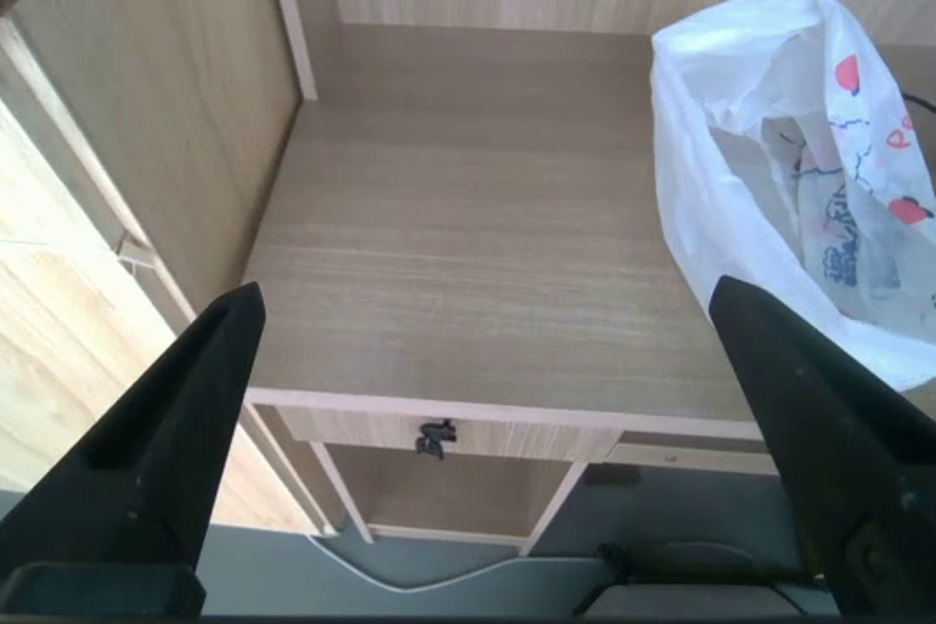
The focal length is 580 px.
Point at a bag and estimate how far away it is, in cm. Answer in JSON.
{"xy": [818, 193], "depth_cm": 51.1}
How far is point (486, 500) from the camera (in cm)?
96.8
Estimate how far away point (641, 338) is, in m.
0.441
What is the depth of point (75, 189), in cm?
30.5
